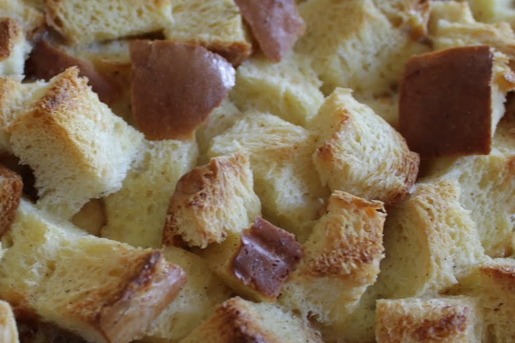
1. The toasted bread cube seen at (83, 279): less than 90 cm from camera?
yes
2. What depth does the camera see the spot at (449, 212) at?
roughly 42.6 cm
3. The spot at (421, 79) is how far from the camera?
roughly 45.0 cm
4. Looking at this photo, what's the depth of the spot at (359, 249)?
roughly 41.0 cm
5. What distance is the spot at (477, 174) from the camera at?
roughly 44.4 cm
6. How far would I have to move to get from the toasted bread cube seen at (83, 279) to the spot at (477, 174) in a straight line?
roughly 14.5 cm
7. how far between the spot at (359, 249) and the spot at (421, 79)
roughly 7.5 cm
